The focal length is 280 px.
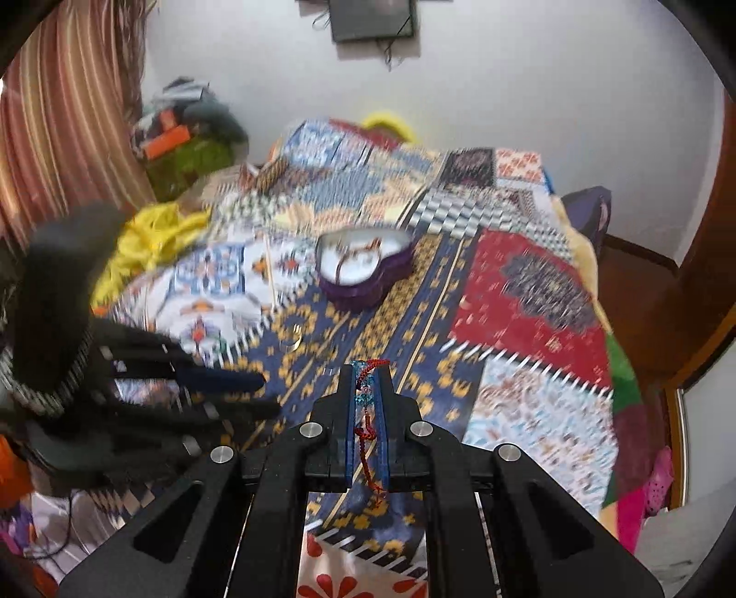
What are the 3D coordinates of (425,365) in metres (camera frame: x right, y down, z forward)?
(0.047, 0.043, 0.195)

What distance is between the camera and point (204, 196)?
3.245 ft

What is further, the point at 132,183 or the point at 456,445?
the point at 132,183

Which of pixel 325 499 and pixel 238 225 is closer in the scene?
pixel 325 499

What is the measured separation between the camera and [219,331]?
0.22m

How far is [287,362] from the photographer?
21.7 centimetres

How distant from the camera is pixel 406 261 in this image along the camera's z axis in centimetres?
26.4

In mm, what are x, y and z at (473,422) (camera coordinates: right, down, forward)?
(71, 73, 156)

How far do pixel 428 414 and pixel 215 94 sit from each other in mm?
2024

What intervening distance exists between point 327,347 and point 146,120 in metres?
2.00

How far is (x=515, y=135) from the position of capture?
40.58 inches

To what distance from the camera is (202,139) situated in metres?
1.28

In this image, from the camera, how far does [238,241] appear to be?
1.052 ft

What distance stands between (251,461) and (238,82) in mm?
1896

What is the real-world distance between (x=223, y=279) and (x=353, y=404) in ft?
0.78

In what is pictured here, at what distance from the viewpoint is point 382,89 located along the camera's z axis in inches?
43.13

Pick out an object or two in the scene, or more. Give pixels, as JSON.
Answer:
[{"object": "red-and-blue beaded bracelet", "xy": [364, 405]}]

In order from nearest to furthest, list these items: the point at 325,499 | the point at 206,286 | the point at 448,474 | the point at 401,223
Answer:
the point at 448,474 → the point at 325,499 → the point at 206,286 → the point at 401,223
